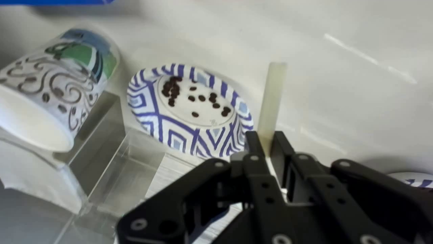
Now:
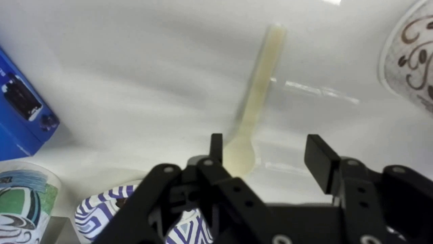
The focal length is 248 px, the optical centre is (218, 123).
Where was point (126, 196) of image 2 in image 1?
[176, 74]
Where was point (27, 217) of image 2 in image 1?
[92, 71]
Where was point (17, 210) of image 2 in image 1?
[84, 61]
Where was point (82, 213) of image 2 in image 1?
[135, 84]
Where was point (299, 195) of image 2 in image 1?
[336, 126]
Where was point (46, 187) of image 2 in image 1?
[108, 54]
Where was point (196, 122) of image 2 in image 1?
[259, 14]
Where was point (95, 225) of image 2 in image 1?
[141, 103]
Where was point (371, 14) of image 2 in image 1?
out of view
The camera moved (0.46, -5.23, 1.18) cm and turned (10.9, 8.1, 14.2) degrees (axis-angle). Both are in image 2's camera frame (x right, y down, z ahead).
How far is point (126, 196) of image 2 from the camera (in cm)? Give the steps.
In image 1: (176, 74)
Lens distortion: small
With the camera's turn undone = (176, 74) rotated by (-10.9, -8.1, -14.2) degrees = (135, 137)
Parallax in y = 137 - 196 = -59 px
Pixels from centre = 137 - 123 = 14 px
Depth = (focal length * move down - pixels from centre * move ahead) / parallax = (248 * (-5.23) - 14 * 1.18) / (-59) = (-1297.04 - 16.52) / (-59) = -1313.56 / (-59) = 22.3 cm
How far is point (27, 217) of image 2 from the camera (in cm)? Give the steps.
In image 1: (92, 71)
Lens distortion: small
With the camera's turn undone = (92, 71) rotated by (-10.9, -8.1, -14.2) degrees = (42, 155)
Parallax in y = 155 - 217 = -62 px
Pixels from centre = 155 - 123 = 32 px
Depth = (focal length * move down - pixels from centre * move ahead) / parallax = (248 * (-5.23) - 32 * 1.18) / (-62) = (-1297.04 - 37.76) / (-62) = -1334.8 / (-62) = 21.5 cm
